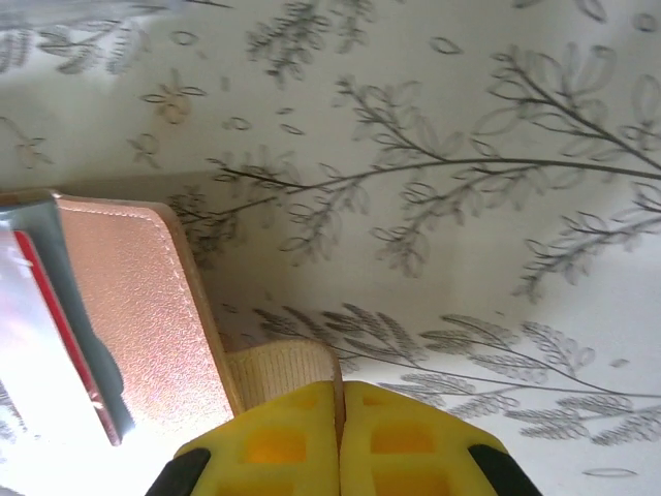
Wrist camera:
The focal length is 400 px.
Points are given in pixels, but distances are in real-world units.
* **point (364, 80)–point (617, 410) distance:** 0.095 m.
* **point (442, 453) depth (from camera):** 0.061 m.
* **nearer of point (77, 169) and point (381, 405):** Point (381, 405).
